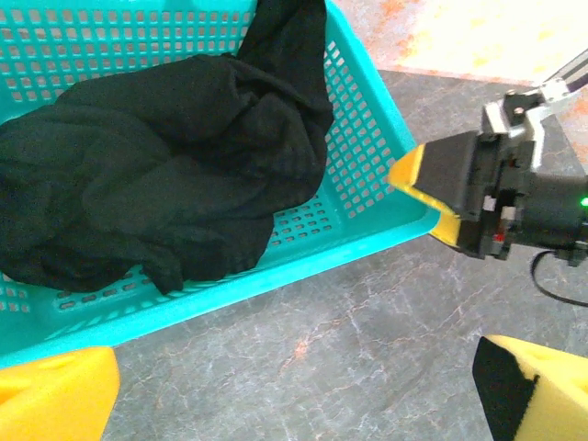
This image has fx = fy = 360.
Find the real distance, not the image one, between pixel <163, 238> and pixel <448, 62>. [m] I'd say 0.508 m.
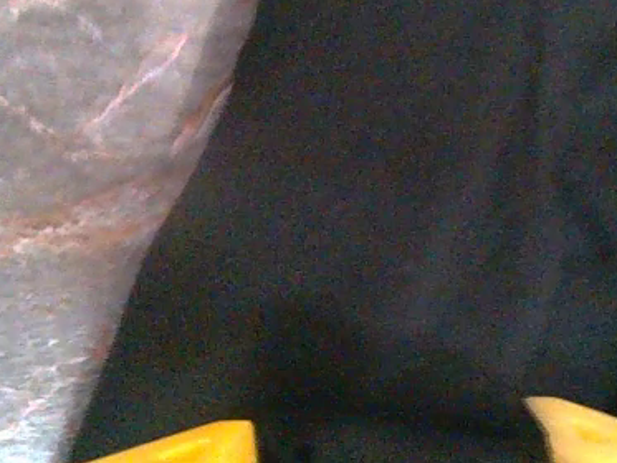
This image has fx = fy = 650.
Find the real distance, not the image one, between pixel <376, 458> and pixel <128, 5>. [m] I'd say 0.094 m.
